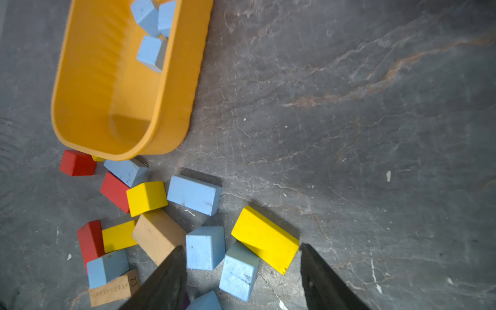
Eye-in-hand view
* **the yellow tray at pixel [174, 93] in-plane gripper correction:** Left by 2.7 in; up by 2.4 in
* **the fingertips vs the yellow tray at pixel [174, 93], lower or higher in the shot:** Lower
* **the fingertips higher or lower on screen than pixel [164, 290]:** Higher
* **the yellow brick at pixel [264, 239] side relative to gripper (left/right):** Right
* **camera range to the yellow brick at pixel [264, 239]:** 6.5 in
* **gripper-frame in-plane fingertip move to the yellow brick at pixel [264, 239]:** Right by 0.8 in; down by 2.1 in
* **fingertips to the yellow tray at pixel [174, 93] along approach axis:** 4.6 in
